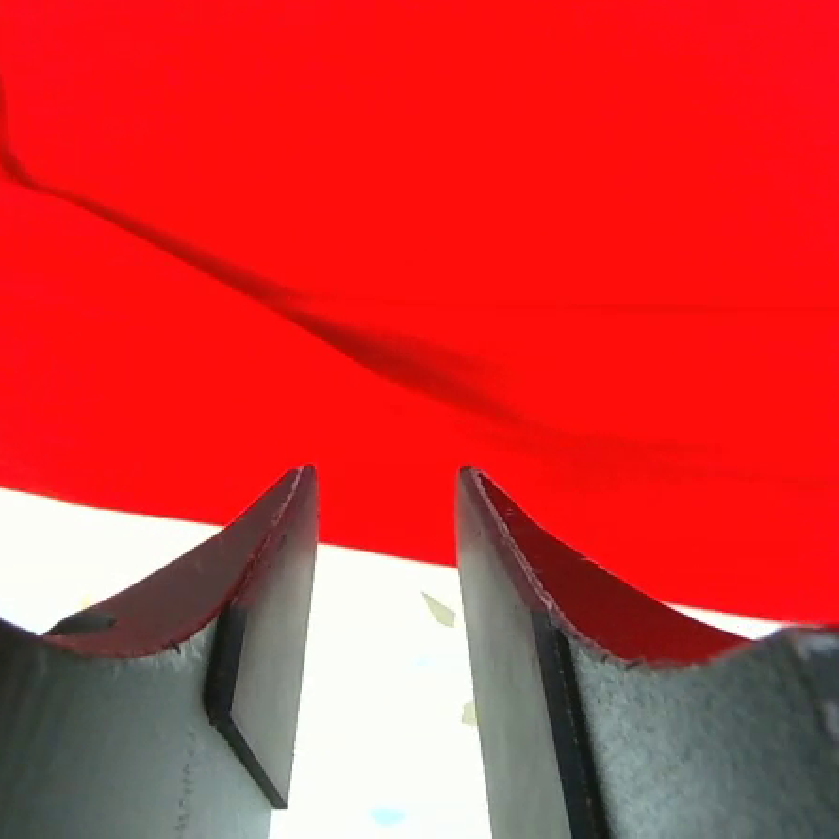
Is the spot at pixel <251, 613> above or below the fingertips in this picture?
below
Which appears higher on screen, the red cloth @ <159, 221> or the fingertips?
the red cloth @ <159, 221>
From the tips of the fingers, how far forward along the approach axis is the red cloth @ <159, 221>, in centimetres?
9.0 centimetres
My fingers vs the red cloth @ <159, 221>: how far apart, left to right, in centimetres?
left by 6.4 centimetres
